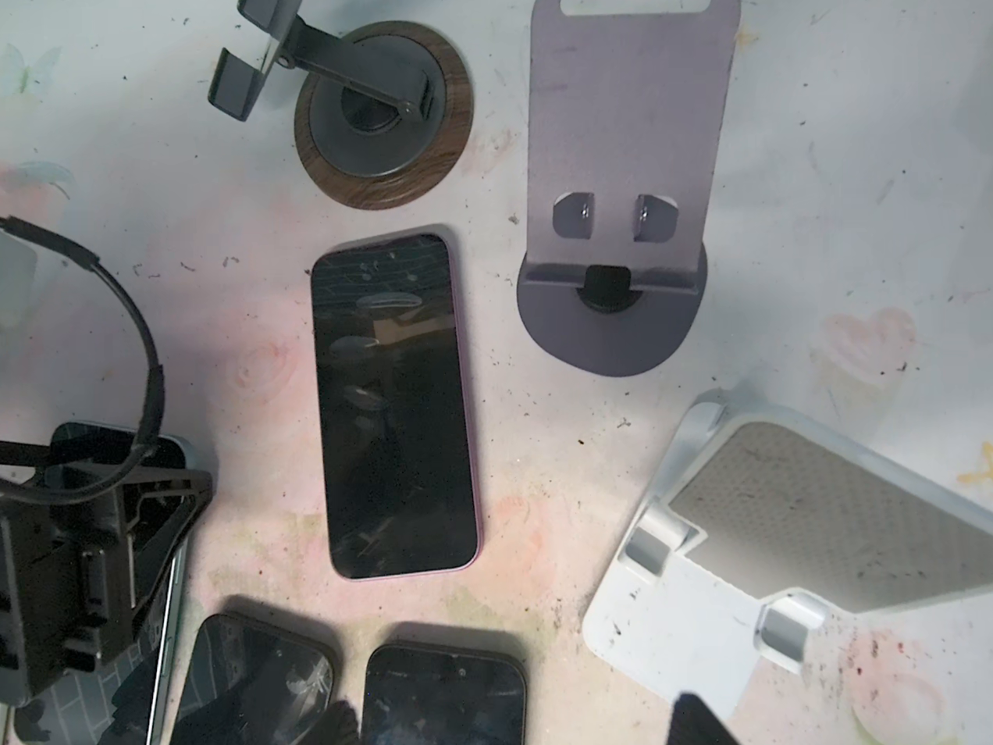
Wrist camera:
Input: Moving the teal-edged phone located at column 101, row 712 away from the photo's centre by pushing: which side is the pusher on, left or right?
Output: right
Input: In the camera's view, would moving the gripper a little to the right bring it sideways nearer to the pink-edged phone located at column 393, row 404?
Output: no
Input: With y measured upward from the image's bottom edge, is the y of the teal-edged phone located at column 101, row 712 less than the y of the pink-edged phone located at column 393, row 404?
Output: yes
Input: With pixel x growing to the right, is the teal-edged phone located at column 101, row 712's x-coordinate smaller or larger than the gripper's in the camera image?
Output: smaller
